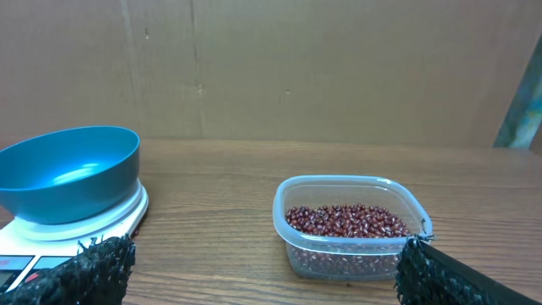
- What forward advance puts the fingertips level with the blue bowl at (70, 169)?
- It's 28.2 cm.
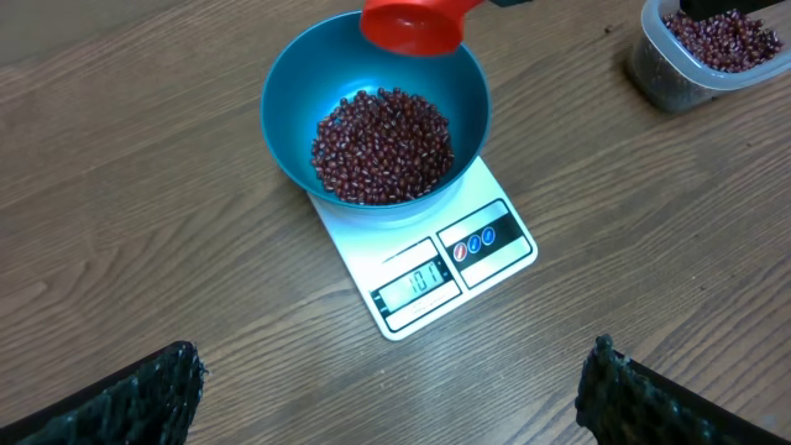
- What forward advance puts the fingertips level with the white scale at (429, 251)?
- It's 22.6 cm.
